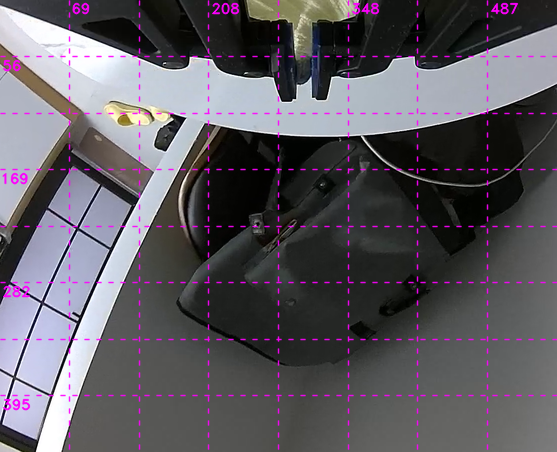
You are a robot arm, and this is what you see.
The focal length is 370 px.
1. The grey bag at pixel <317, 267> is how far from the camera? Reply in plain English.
Its depth is about 572 mm.
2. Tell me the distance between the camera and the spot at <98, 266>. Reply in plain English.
The depth is 2174 mm.
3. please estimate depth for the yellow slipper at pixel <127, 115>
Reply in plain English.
1590 mm, roughly.
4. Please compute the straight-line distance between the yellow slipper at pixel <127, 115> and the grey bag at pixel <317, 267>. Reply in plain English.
They're about 1400 mm apart.
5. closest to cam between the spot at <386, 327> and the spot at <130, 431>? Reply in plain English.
Pretty sure it's the spot at <130, 431>.
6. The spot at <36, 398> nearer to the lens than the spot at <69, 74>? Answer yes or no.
no
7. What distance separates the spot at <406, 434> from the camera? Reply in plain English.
It's roughly 580 mm from the lens.
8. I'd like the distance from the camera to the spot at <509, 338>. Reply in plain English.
Maybe 531 mm.
